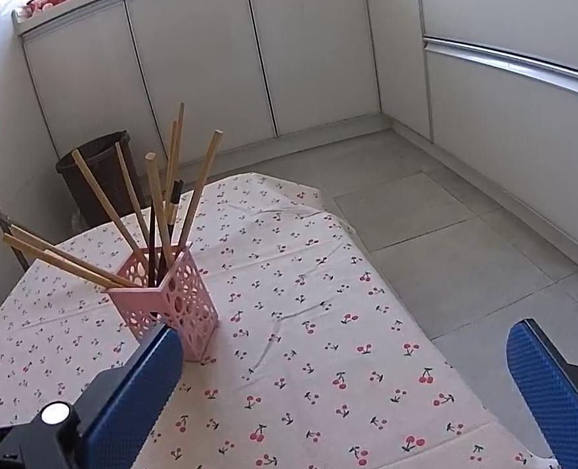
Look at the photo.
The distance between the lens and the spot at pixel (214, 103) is 52.4 inches.
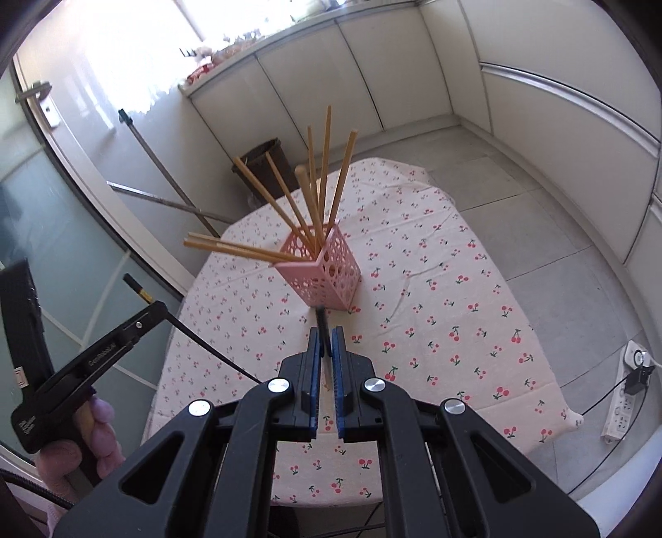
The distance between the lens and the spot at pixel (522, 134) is 22.2 inches.
